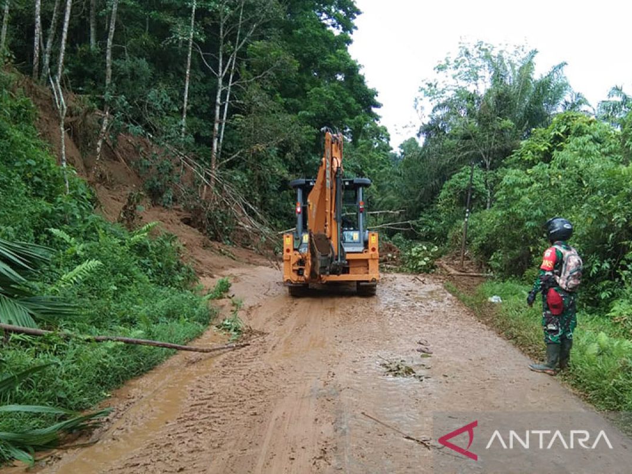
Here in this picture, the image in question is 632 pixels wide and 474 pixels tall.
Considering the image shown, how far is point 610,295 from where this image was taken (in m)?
8.08

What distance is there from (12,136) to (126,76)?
25.4ft

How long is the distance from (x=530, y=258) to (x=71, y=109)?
1352 cm

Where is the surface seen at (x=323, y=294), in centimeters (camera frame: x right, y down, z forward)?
(17, 139, 1160)

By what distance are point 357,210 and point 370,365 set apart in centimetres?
692

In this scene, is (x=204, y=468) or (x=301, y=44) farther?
(x=301, y=44)

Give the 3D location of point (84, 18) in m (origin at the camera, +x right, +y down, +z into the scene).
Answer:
(-8.59, -8.12, 17.89)

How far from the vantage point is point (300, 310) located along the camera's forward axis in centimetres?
959

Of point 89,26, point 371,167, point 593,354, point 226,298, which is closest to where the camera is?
point 593,354

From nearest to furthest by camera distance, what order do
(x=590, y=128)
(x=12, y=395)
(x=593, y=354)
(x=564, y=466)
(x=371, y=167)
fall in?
1. (x=564, y=466)
2. (x=12, y=395)
3. (x=593, y=354)
4. (x=590, y=128)
5. (x=371, y=167)

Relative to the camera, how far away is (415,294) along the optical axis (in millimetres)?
11575

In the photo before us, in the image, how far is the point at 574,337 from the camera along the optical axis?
246 inches

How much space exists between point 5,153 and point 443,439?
9408 millimetres

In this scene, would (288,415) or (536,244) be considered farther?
(536,244)

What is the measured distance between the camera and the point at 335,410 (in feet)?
14.2

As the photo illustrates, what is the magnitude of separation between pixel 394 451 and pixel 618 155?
8.68 meters

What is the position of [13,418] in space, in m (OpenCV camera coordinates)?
(-2.29, 1.37, 3.65)

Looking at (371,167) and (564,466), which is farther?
(371,167)

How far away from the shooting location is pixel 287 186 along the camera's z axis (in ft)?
75.2

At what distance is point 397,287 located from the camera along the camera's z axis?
41.9 feet

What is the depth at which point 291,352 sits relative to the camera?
644cm

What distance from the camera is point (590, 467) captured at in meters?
3.31

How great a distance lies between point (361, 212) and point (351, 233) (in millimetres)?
632
